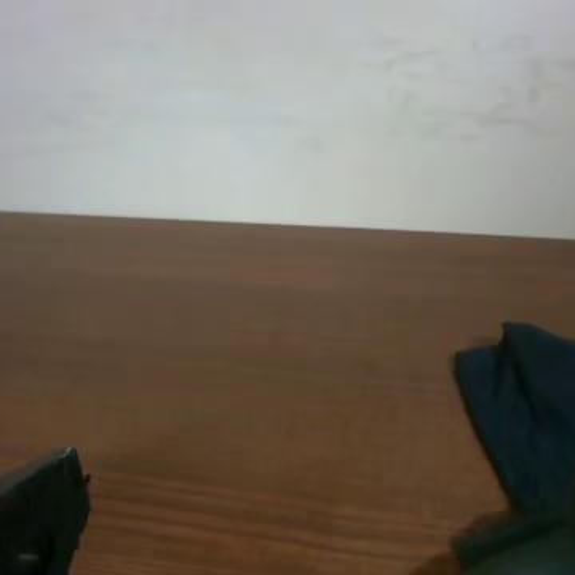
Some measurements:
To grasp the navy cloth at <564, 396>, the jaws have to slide right.
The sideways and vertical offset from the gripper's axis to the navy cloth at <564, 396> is 153 millimetres to the right and 134 millimetres down.
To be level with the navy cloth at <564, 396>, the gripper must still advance 204 millimetres.
